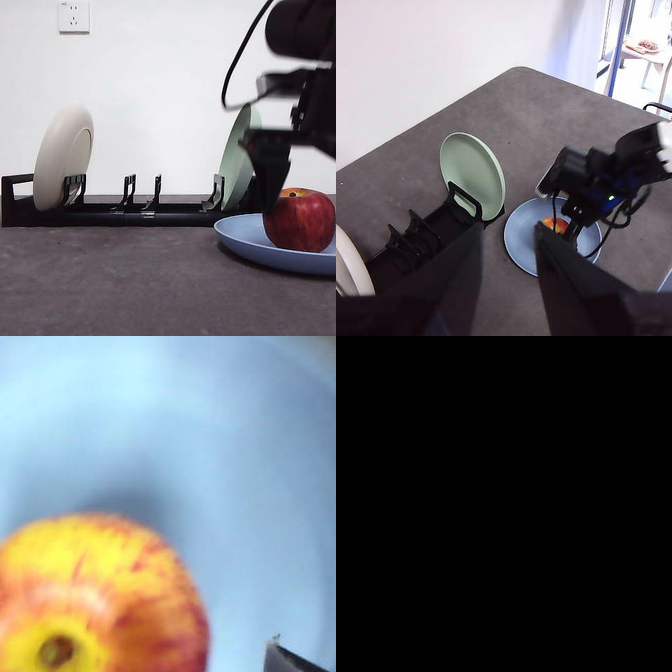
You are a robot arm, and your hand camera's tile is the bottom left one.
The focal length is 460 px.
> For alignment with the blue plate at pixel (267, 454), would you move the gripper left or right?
right
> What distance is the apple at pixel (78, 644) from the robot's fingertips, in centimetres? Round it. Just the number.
3
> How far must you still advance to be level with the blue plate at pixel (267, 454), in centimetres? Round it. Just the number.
6
